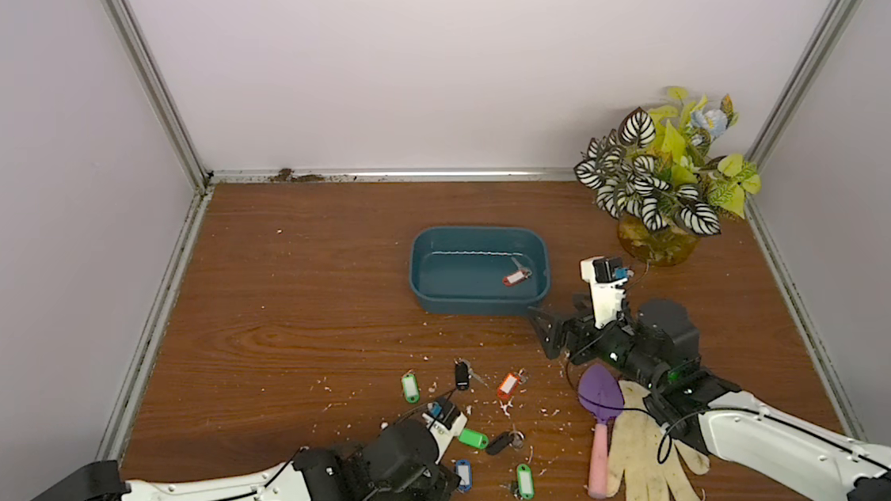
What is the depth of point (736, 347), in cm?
99.0
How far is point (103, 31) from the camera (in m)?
0.97
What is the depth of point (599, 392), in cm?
90.4
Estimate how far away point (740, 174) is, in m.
0.92
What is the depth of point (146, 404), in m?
0.93
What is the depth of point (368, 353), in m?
0.98
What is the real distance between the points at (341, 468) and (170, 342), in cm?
52.6
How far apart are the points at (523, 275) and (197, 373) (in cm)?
59.5
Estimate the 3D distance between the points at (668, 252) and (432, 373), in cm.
49.0
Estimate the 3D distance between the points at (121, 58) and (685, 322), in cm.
98.9
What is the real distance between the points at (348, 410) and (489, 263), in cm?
37.6
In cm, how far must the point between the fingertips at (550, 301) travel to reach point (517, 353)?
16.7
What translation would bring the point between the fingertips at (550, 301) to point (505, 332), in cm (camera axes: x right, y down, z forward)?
-5.0, 7.4, 14.9
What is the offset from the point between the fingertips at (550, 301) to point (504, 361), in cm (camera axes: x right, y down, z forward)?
-5.6, 11.6, 11.6
